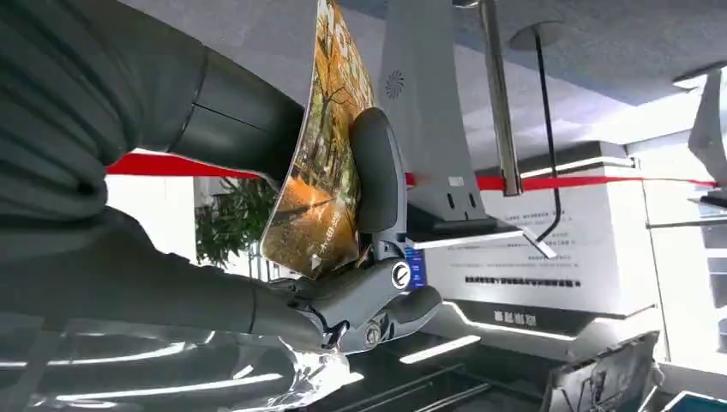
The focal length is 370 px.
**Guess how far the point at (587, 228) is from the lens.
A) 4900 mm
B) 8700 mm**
A

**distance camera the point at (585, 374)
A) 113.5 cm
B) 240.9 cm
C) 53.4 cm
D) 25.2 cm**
B

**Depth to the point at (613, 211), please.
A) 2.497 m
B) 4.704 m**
B

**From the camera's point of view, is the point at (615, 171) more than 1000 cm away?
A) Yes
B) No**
B

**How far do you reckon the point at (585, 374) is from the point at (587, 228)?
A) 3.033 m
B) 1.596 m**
A

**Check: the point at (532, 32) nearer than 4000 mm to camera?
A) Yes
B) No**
A

